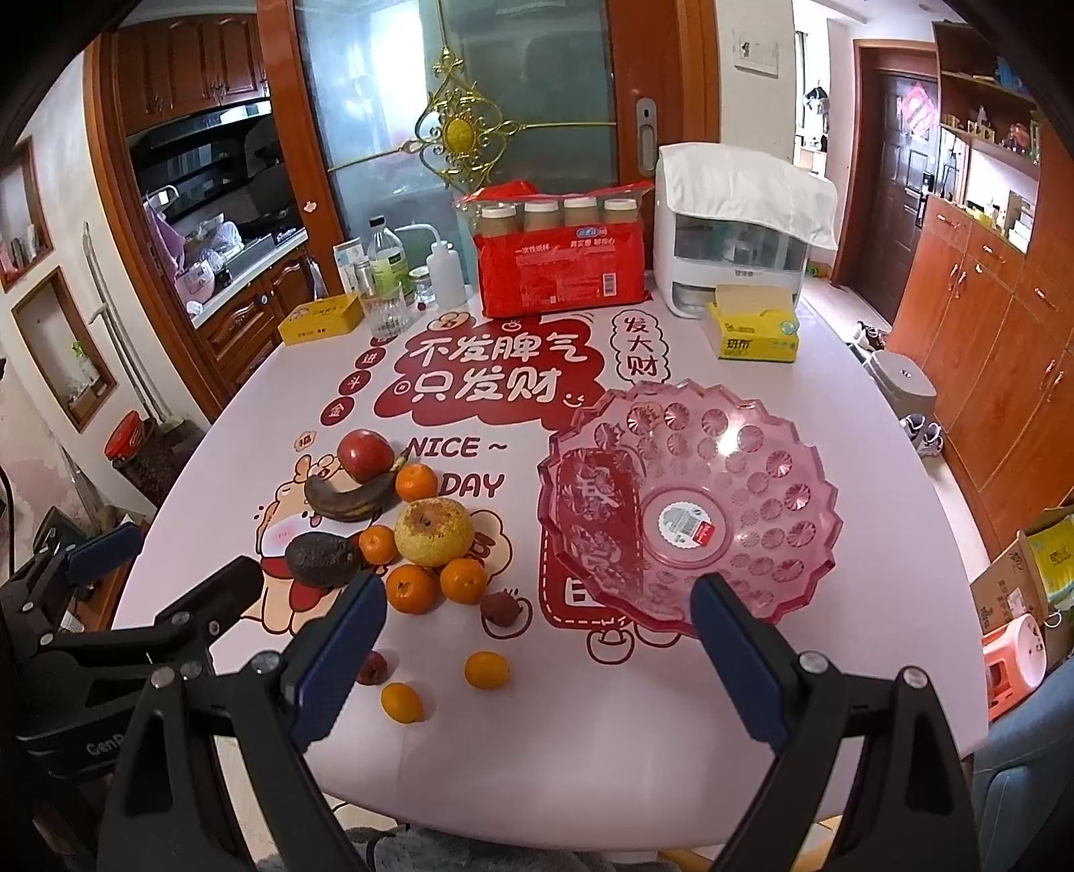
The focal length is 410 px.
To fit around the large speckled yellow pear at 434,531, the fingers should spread 69 mm.
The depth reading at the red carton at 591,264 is 614 mm.
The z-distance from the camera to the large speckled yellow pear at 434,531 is 337 mm.
